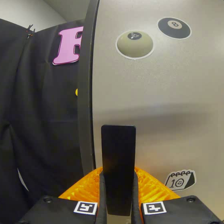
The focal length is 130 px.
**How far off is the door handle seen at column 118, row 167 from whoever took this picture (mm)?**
103 millimetres, roughly.

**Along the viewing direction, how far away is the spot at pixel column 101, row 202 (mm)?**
I'd estimate 65 millimetres.

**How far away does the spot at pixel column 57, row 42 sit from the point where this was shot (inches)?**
Its depth is about 26.0 inches.

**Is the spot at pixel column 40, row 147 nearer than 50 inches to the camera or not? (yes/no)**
Yes

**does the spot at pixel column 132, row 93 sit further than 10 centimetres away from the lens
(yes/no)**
Yes

